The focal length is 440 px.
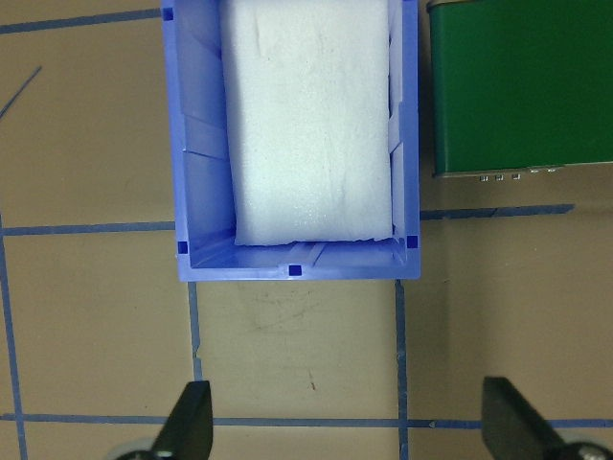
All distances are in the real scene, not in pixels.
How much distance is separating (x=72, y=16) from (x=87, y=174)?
180mm

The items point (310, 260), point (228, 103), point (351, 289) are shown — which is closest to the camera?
point (310, 260)

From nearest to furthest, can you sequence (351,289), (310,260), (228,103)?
1. (310,260)
2. (228,103)
3. (351,289)

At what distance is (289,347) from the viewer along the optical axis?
515 mm

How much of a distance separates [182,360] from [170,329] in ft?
0.133

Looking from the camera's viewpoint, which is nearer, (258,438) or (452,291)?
(452,291)

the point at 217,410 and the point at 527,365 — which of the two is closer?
the point at 527,365

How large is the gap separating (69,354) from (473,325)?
1.582 ft

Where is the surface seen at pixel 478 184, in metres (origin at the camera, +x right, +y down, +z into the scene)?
(0.181, -0.051, 0.475)

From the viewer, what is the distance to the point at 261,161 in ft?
1.517

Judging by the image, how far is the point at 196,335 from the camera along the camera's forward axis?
1.725 ft

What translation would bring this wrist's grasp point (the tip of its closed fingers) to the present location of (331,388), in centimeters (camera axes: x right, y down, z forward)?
(1.4, 12.4, 35.4)

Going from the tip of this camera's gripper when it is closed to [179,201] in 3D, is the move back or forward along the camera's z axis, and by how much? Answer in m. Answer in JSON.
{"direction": "forward", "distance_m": 0.209}

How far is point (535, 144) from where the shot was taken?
0.396m

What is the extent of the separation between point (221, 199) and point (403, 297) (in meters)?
0.226

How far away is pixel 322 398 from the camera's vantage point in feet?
1.694

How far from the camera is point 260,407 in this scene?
526mm

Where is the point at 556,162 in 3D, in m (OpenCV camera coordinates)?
(0.220, -0.062, 0.395)

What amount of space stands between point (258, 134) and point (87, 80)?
0.221 meters

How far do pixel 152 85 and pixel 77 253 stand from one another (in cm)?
21.8

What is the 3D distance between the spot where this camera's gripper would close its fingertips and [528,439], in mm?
64

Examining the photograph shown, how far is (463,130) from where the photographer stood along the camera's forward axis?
1.320ft

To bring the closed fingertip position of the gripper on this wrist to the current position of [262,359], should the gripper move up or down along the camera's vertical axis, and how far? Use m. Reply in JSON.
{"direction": "down", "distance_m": 0.092}

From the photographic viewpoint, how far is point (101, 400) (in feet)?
1.795

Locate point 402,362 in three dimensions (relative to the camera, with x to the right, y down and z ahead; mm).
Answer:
(106, 148, 502)

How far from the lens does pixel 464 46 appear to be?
0.396 m
